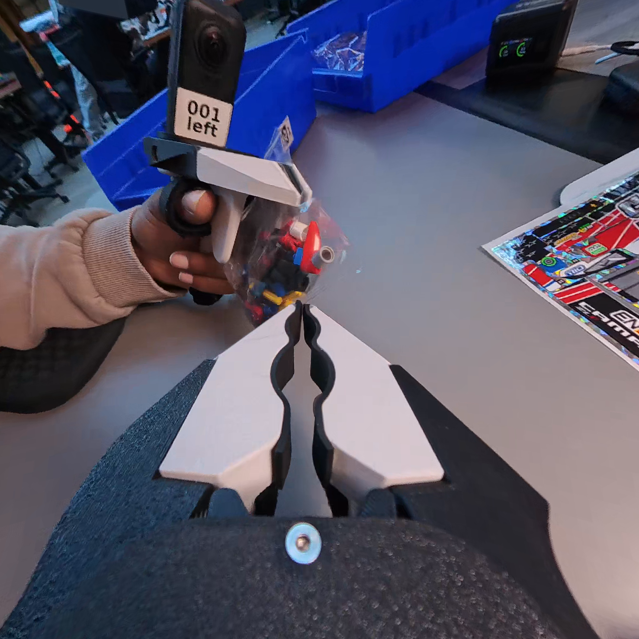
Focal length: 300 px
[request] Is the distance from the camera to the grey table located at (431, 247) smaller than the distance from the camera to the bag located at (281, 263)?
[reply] nope
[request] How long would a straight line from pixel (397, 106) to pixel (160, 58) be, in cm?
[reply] 313.1 centimetres
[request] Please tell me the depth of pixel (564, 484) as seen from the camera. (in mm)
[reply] 137 millimetres
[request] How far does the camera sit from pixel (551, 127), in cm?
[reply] 31.2 centimetres
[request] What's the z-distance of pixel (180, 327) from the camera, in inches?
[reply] 10.7 inches
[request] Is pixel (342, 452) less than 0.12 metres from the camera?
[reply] yep
